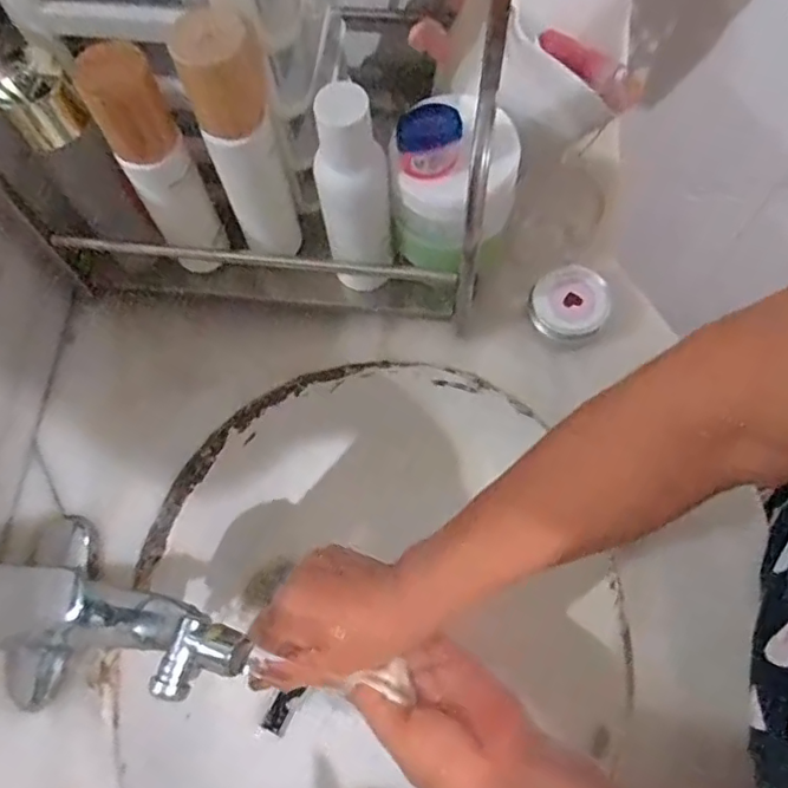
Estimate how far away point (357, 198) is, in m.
0.386
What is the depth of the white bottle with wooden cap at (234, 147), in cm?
39.4
